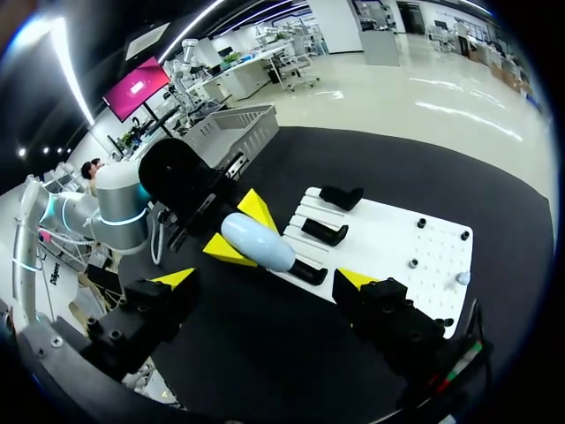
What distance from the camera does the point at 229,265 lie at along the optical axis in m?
0.299

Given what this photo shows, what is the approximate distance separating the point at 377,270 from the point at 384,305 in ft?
0.546

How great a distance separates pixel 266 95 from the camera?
300.1 cm

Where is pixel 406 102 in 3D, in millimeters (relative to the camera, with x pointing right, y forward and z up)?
(1536, 1471, 1186)

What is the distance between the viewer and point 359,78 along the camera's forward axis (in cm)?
218.1

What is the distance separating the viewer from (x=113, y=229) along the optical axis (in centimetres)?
24.6

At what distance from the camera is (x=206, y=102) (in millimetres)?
2501

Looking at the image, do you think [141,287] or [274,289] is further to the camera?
[274,289]

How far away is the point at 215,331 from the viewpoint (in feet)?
0.768

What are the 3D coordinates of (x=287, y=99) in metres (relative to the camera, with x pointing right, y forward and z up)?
(0.231, 2.501, 1.627)

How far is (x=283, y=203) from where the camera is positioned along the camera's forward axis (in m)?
0.330

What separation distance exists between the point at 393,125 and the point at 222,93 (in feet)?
13.238

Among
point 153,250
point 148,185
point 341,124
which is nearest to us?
point 148,185

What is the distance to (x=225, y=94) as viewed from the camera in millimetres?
3952

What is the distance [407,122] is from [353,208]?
5.832 feet

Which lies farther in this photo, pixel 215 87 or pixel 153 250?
pixel 215 87

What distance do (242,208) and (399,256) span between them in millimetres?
204
